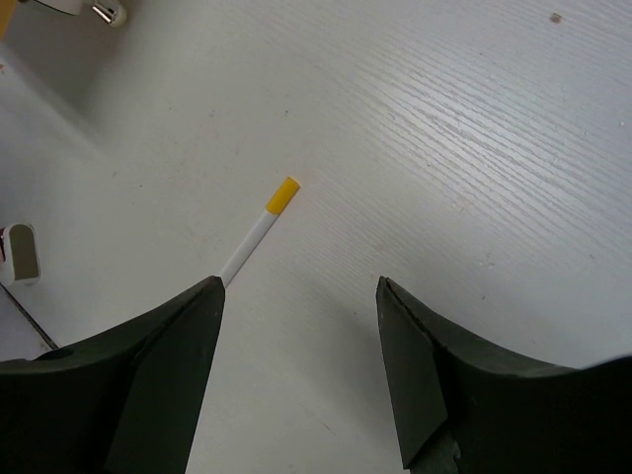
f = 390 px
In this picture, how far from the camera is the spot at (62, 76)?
15.4 inches
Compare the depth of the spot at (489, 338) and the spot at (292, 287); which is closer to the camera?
the spot at (489, 338)
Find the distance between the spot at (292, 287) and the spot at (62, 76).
12.8 inches
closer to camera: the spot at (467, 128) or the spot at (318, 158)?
the spot at (467, 128)
